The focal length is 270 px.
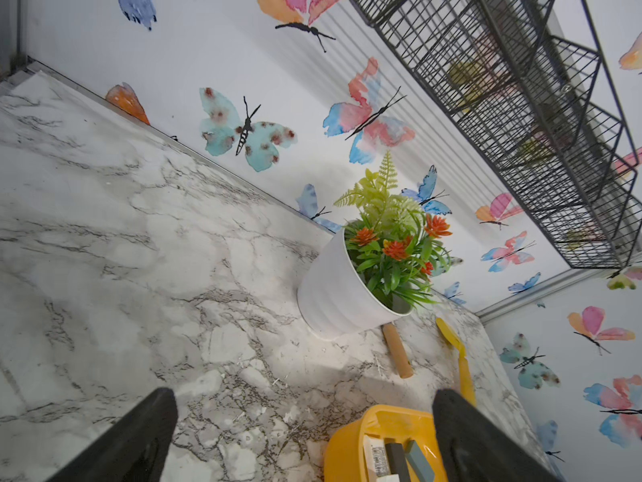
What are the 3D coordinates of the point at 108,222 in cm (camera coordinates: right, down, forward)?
(-21.6, -1.7, 25.8)

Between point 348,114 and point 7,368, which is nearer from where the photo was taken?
point 7,368

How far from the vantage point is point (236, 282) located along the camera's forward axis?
1.069 ft

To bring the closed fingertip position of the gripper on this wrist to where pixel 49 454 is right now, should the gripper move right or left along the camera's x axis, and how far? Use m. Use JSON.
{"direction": "left", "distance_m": 0.166}

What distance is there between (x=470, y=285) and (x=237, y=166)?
2.353 ft

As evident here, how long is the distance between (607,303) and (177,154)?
1.057 metres

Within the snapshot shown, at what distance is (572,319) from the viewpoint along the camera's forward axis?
2.589 ft

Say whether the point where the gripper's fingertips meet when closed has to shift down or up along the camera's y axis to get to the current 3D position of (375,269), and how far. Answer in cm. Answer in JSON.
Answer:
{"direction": "up", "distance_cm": 2.1}

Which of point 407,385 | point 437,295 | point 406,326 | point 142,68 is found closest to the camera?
point 142,68

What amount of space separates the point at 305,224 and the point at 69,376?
0.377m

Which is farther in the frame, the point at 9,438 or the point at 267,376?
the point at 267,376

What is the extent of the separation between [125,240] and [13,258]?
0.080 metres

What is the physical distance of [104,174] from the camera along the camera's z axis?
0.931ft

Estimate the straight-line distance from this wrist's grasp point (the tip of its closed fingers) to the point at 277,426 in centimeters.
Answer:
21.5

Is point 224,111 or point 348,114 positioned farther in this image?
point 348,114

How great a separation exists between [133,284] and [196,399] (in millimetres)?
116

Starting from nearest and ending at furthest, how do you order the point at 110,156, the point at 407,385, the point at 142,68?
the point at 110,156, the point at 142,68, the point at 407,385

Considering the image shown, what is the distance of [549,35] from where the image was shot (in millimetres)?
359

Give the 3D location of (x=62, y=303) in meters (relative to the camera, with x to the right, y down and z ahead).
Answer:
(-0.207, 0.046, 0.200)

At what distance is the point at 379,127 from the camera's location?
45.3cm

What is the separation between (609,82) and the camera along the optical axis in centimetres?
41.3

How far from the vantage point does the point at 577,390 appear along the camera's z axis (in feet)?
2.397

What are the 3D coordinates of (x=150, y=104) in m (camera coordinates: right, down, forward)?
(-0.249, -0.186, 0.379)

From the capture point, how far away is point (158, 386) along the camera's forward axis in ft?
0.705

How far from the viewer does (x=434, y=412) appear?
9.6 centimetres

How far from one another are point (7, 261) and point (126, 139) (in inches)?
7.62

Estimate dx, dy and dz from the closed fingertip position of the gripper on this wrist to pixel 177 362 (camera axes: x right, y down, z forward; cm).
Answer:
(-12.4, 5.1, 14.1)
